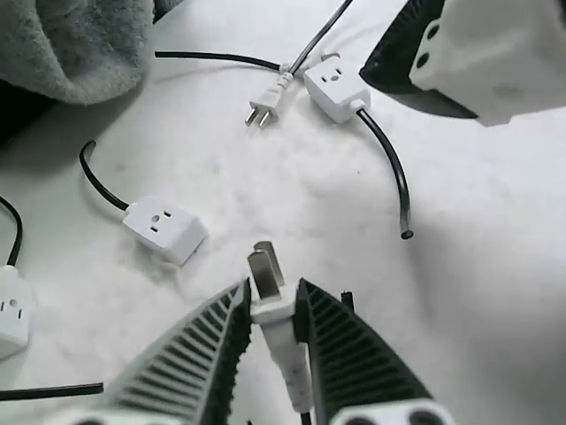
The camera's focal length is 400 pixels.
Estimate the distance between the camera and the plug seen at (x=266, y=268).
about 0.124 meters

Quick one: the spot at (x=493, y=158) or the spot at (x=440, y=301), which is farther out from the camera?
the spot at (x=493, y=158)

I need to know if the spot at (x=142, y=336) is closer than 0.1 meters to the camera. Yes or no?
no

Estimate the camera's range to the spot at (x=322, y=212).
about 0.232 meters

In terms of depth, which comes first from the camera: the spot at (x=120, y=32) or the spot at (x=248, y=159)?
the spot at (x=248, y=159)

